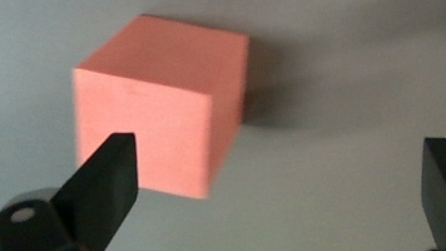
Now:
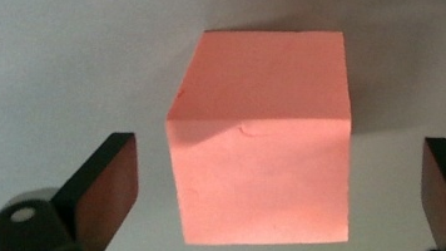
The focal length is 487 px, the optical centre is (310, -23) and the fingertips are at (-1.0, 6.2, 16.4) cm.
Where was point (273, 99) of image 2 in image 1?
[164, 71]
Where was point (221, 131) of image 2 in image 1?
[115, 85]
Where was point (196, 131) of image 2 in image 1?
[96, 81]
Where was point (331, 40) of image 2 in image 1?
[234, 39]
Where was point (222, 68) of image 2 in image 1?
[138, 42]
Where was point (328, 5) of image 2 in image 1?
[239, 12]
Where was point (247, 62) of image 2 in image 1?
[160, 42]
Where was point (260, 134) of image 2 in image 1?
[145, 94]
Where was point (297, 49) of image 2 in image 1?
[203, 40]
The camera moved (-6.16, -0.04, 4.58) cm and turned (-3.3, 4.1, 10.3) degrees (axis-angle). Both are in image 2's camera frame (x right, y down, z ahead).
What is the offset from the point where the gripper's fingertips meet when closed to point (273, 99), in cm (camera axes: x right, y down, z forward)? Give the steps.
Match in image 1: (164, 71)
Lens distortion: small
With the camera's turn undone = (164, 71) rotated by (3.3, -4.1, -10.3) degrees = (144, 72)
Disparity in x = 144 - 273 = -129 px
Pixels from centre = 144 - 310 = -166 px
Depth = (focal length · move right - pixels from centre · move ahead) / disparity = (487 · (-6.16) - (-166) · 4.58) / (-129) = (-2999.92 - (-760.28)) / (-129) = -2239.64 / (-129) = 17.4 cm
Right of the camera = (x - centre x) · depth / focal length = (273 - 310) · 17.4 / 487 = -1.3 cm
Down from the camera = (y - centre y) · depth / focal length = (99 - (-23)) · 17.4 / 487 = 4.4 cm
Offset = (right, down, depth) - fingertips = (-1.3, 4.4, 17.4) - (-1.0, 6.2, 16.4) = (-0.3, -1.8, 1.0) cm
Would closing now pinch that exact spot? maybe
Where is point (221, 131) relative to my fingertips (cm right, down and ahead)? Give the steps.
Match in image 1: (115, 85)
Lens distortion: small
With the camera's turn undone = (115, 85) rotated by (3.3, -4.1, -10.3) degrees = (97, 96)
Disparity in x = 97 - 221 = -124 px
Pixels from centre = 97 - 310 = -213 px
Depth = (focal length · move right - pixels from centre · move ahead) / disparity = (487 · (-6.16) - (-213) · 4.58) / (-124) = (-2999.92 - (-975.54)) / (-124) = -2024.38 / (-124) = 16.3 cm
Right of the camera = (x - centre x) · depth / focal length = (221 - 310) · 16.3 / 487 = -3.0 cm
Down from the camera = (y - centre y) · depth / focal length = (131 - (-23)) · 16.3 / 487 = 5.2 cm
Offset = (right, down, depth) - fingertips = (-3.0, 5.2, 16.3) - (-1.0, 6.2, 16.4) = (-2.0, -1.0, -0.1) cm
Would closing now pinch that exact spot? maybe
